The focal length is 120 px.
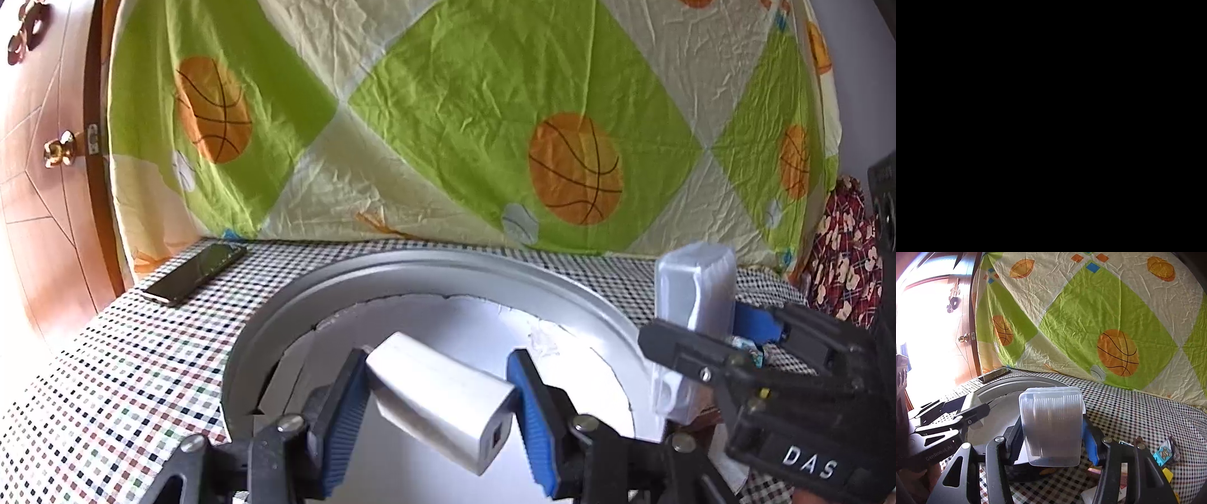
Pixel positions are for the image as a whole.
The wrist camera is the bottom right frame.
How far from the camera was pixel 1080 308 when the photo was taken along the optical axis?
1.052 feet

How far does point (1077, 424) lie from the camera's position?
92mm

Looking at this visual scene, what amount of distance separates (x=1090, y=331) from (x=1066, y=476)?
1.287 ft

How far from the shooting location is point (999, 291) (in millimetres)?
414

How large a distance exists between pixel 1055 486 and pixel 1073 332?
419 millimetres

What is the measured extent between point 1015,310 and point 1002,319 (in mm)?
84

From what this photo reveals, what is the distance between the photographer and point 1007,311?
44.9 cm

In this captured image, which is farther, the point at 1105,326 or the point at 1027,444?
the point at 1105,326

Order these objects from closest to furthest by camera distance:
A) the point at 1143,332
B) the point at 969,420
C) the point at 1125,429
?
1. the point at 969,420
2. the point at 1125,429
3. the point at 1143,332

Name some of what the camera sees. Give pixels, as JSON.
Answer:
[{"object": "clear plastic box", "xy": [1052, 426]}, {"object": "card", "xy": [1163, 455]}]

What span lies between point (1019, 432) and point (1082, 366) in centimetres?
39.8

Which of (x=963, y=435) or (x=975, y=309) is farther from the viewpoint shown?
(x=975, y=309)

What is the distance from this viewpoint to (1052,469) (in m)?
0.143

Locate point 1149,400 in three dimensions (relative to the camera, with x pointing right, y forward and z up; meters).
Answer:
(0.338, 0.315, -0.055)

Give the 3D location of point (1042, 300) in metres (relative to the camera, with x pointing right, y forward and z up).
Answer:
(-0.038, 0.362, 0.315)

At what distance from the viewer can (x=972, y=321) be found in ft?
1.797

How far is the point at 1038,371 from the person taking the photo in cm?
53.5

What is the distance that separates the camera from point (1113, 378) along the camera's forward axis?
39.8 centimetres
